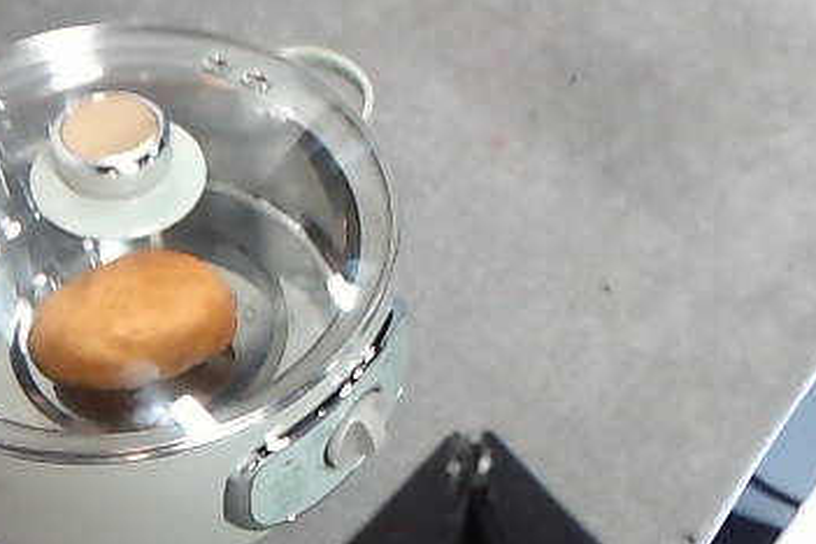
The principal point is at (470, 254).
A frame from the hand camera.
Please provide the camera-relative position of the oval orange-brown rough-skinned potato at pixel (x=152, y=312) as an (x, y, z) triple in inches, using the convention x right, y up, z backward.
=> -5.8, -1.0, -19.1
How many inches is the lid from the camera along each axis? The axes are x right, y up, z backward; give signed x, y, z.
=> -5.7, 1.7, -16.5
